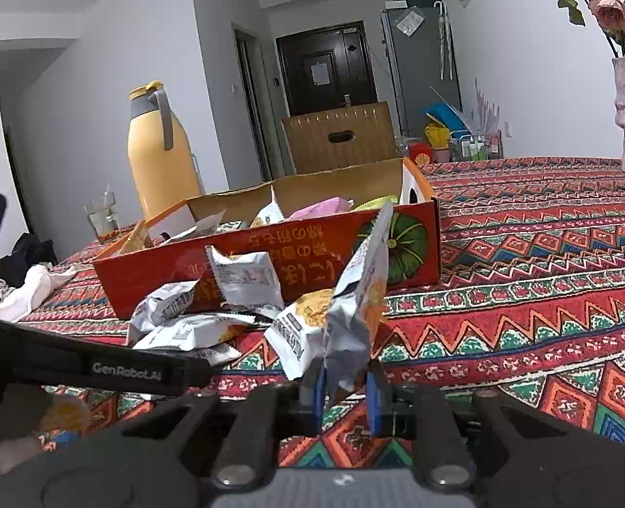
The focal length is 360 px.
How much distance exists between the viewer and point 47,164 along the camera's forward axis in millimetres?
3111

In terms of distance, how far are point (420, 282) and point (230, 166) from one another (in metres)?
2.92

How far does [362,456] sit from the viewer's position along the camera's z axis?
147mm

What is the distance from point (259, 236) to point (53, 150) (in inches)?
159.16

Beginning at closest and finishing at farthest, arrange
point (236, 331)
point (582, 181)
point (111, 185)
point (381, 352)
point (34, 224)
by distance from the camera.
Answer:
point (381, 352) → point (236, 331) → point (582, 181) → point (111, 185) → point (34, 224)

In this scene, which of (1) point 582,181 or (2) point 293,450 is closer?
(2) point 293,450

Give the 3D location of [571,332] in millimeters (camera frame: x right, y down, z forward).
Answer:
(161, 46, 181)

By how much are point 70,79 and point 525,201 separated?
394.2 cm

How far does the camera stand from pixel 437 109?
2.50 m

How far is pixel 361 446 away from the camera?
15.2 cm

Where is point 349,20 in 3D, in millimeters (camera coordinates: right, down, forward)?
(405, -3086, 4075)

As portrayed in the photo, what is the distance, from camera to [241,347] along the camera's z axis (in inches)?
9.99

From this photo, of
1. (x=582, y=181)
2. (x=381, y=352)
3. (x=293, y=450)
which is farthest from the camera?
(x=582, y=181)

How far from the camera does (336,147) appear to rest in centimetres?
126.2

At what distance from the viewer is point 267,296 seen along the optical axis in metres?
0.27

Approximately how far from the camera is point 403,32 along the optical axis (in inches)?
102.15

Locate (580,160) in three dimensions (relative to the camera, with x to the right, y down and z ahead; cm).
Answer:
(57.2, -21.9, 61.6)

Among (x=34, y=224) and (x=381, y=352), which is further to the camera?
(x=34, y=224)

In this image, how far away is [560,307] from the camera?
208 millimetres

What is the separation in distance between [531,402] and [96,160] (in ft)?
12.34

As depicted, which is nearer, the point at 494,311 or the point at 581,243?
the point at 494,311

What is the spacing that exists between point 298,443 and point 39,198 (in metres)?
4.50

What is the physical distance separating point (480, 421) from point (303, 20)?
5177 millimetres
